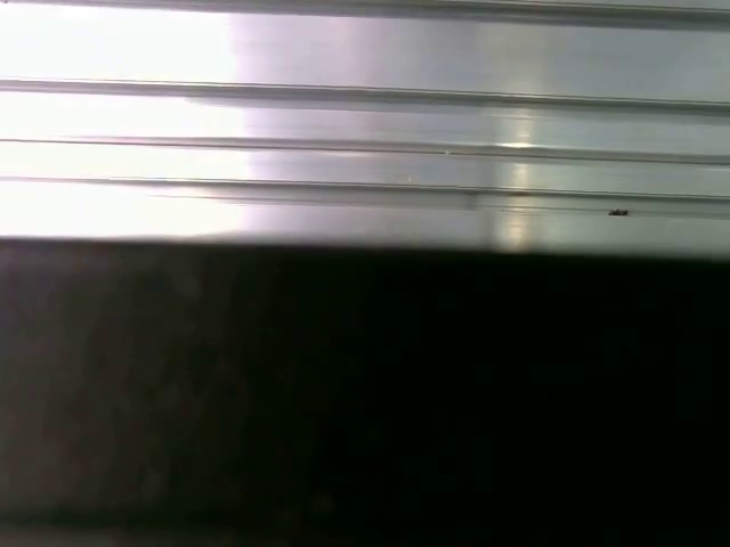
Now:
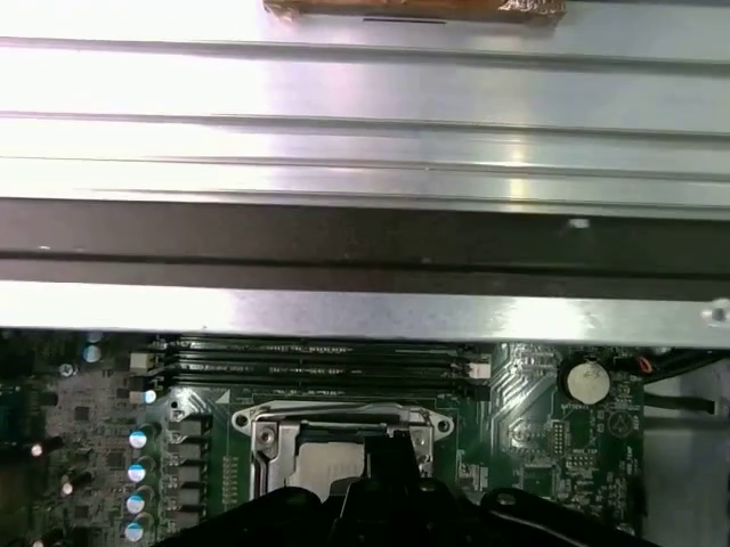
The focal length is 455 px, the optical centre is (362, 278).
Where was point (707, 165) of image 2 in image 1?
out of view
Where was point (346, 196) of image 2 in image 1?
[343, 187]
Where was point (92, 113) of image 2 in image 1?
[16, 79]
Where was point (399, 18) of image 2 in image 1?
out of view
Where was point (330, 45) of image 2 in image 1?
out of view
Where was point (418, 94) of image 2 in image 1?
[435, 55]
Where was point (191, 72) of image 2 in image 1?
[143, 26]
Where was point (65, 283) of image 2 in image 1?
out of view
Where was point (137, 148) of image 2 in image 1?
[76, 126]
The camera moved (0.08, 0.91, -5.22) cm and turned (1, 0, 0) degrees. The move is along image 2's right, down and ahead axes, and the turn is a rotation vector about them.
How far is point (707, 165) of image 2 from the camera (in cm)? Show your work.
Same point in image 1: out of view, so can't triangulate
Depth by eye ≈ 24.7 cm
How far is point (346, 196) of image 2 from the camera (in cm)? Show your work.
Same point in image 1: (343, 187)
Lens distortion: small
Corrected for the turn = (343, 187) rotated by (-1, 0, 0) degrees = (343, 195)
Parallax in x = 343 - 346 = -3 px, too small to triangulate
Depth by eye ≈ 24.3 cm
